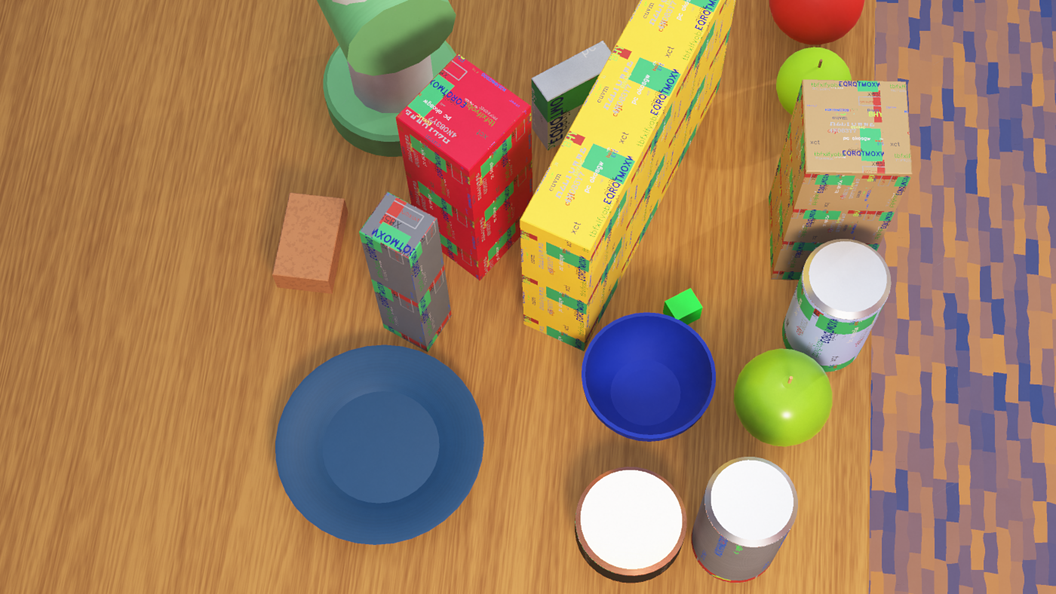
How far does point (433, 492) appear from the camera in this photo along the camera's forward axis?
1226 millimetres

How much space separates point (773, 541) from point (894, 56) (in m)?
1.255

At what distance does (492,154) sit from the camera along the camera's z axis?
1143 mm

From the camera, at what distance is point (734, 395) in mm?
1229

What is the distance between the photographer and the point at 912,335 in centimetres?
202.9

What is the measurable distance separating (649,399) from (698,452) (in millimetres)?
58

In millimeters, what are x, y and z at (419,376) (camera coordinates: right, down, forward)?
(-87, 64, 1263)

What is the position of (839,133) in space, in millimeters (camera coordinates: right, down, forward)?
(226, -119, 1136)

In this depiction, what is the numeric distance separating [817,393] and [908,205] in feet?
3.186

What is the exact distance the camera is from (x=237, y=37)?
1.403 metres

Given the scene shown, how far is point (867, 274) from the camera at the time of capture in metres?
1.172

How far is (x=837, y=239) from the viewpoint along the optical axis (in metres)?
1.228

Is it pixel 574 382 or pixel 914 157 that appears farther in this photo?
pixel 914 157

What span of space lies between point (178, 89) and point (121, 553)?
1.368ft

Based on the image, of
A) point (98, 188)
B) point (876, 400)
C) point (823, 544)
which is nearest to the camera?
point (823, 544)

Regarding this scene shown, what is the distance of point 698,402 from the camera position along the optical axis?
1.239 metres

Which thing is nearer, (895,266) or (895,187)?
(895,187)

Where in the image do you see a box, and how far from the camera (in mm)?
(406, 270), 1136 mm
